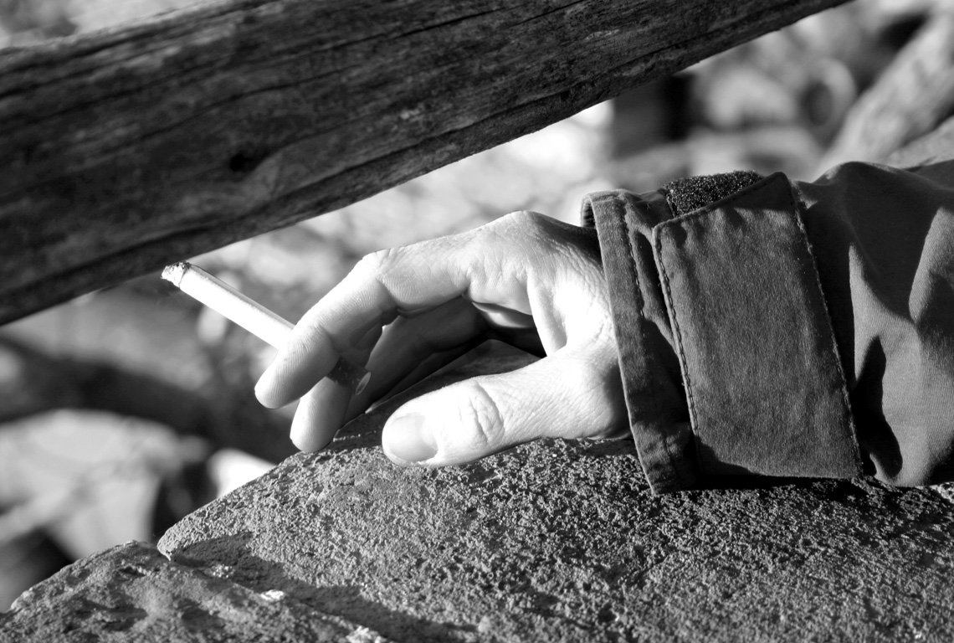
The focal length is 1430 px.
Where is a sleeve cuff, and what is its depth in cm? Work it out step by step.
Location: (724, 336)
Edge pixels: (661, 191), (778, 474)
Apparent size = √((778 − 661)² + (474 − 191)²) = 306 px
Actual size ≈ 9.1 cm
Distance = focal length × actual size ÷ apparent size = 1430 × 9.1 ÷ 306 = 42.5 cm
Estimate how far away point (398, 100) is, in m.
0.375
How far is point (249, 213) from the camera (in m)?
0.357
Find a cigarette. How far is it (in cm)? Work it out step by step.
Location: (252, 316)
Edge pixels: (168, 265), (366, 383)
Apparent size = √((366 − 168)² + (383 − 265)²) = 230 px
Actual size ≈ 8.6 cm
Distance = focal length × actual size ÷ apparent size = 1430 × 8.6 ÷ 230 = 53.5 cm
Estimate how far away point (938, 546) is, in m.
0.418
